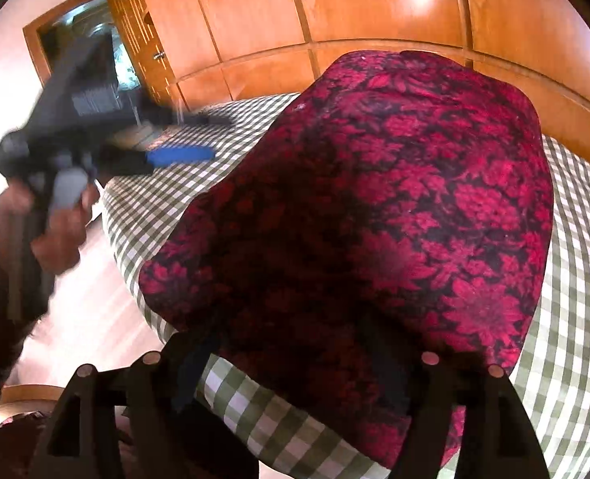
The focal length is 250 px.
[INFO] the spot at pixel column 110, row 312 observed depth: 39.8 in
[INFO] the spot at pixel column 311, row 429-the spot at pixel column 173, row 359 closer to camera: The spot at pixel column 173, row 359
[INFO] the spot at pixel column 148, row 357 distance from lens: 2.8 in
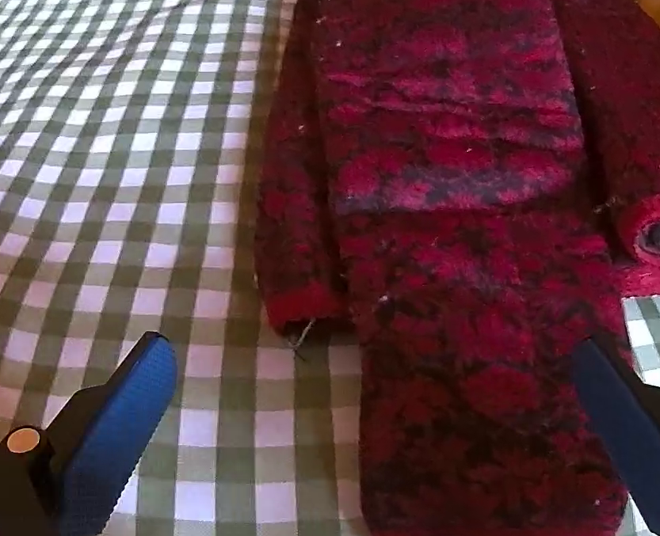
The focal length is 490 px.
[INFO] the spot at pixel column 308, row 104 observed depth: 10.9 in
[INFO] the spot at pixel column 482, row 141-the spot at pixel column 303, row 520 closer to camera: The spot at pixel column 303, row 520
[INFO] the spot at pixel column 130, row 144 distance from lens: 10.4 in
